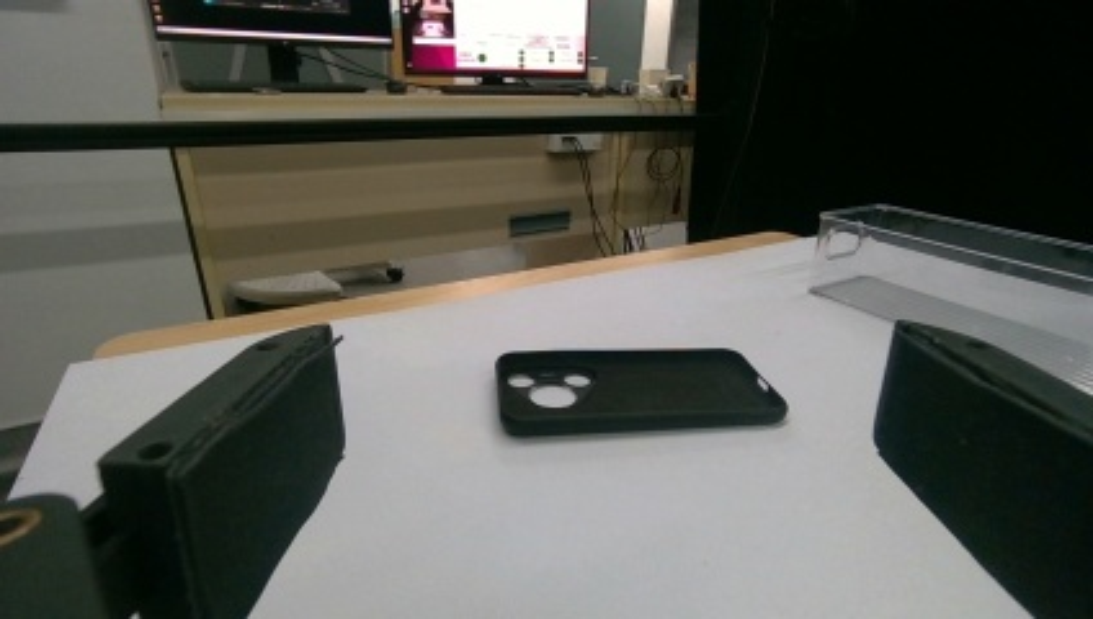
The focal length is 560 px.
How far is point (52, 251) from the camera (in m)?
1.135
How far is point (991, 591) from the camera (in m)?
0.215
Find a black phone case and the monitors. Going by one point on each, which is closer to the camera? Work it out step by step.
Black phone case: pixel (638, 388), depth ≈ 35.0 cm
Monitors: pixel (498, 37), depth ≈ 178.6 cm
Comparison: 35.0 < 178.6
Closer to the camera: black phone case
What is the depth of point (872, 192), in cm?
144.5
